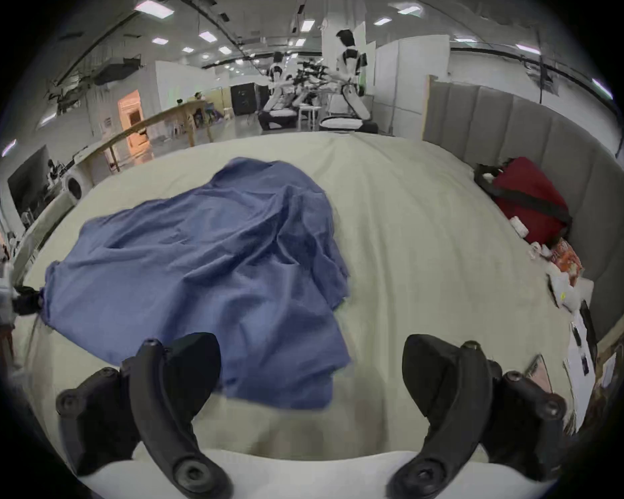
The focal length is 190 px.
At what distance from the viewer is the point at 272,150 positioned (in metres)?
0.54

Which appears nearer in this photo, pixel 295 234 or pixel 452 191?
pixel 295 234

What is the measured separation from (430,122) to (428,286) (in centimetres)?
92.9

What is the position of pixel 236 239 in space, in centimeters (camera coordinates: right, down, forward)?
(-8.5, -1.2, 20.2)

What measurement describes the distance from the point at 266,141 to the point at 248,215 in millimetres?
537

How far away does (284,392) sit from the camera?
0.11m

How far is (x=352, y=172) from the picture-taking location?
0.39m

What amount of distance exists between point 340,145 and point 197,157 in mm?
516

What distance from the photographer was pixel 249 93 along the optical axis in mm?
5457

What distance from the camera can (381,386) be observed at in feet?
0.38

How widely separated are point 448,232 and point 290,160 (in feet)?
1.29

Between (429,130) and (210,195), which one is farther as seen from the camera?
(429,130)

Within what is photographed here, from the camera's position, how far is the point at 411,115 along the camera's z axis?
2.00 metres

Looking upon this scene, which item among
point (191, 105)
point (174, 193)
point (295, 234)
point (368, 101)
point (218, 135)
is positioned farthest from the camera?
point (218, 135)

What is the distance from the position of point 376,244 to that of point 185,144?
5.05m

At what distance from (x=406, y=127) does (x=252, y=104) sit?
21.337 feet

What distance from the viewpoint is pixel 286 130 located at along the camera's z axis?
2.92 metres

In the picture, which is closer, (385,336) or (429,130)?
(385,336)

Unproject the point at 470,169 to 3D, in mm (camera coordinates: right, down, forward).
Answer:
(567, -286, 481)

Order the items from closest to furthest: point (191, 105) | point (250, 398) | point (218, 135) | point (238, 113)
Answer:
1. point (250, 398)
2. point (191, 105)
3. point (218, 135)
4. point (238, 113)

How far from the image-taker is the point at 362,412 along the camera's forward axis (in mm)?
102

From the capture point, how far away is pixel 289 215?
22.6 centimetres

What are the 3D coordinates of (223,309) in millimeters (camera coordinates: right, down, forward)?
(-80, 54, 155)
